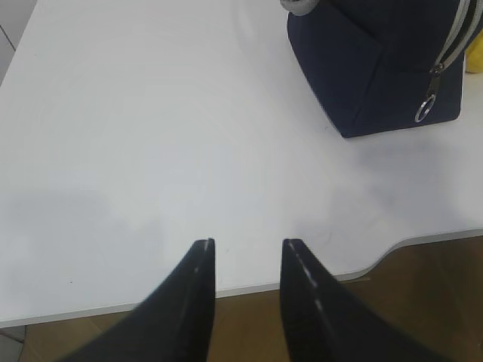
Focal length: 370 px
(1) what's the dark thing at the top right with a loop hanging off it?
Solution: looks like a navy bag or pouch
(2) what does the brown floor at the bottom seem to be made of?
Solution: it looks like it's made of wood.
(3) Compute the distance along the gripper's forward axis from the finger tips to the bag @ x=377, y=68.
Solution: ~10.0 inches
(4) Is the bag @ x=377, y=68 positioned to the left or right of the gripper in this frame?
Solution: right
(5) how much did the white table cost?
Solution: can't tell from the photo
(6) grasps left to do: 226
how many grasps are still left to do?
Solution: there are 226 grasps left to do.
